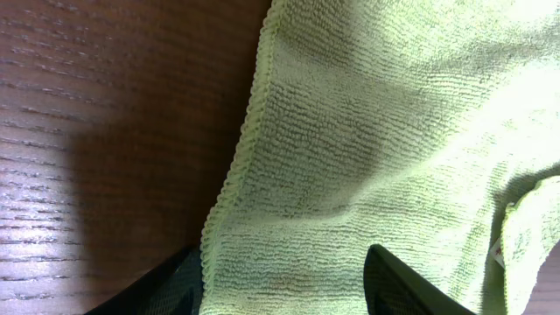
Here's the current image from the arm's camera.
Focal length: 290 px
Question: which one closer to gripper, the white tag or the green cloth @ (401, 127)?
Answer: green cloth

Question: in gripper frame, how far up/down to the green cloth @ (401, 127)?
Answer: up: 0.029 m

